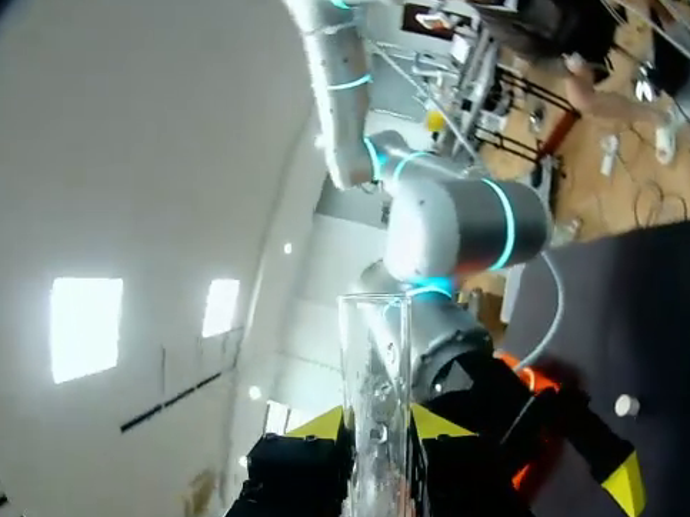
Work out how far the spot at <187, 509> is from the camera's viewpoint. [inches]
About 95.5 inches.

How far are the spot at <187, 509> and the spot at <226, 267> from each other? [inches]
About 122.3 inches.

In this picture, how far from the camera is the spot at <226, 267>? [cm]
About 307.8 centimetres.

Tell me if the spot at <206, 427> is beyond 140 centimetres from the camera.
Yes.

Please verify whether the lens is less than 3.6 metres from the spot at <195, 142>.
Yes.

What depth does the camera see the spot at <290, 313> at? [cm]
About 536.7 centimetres.

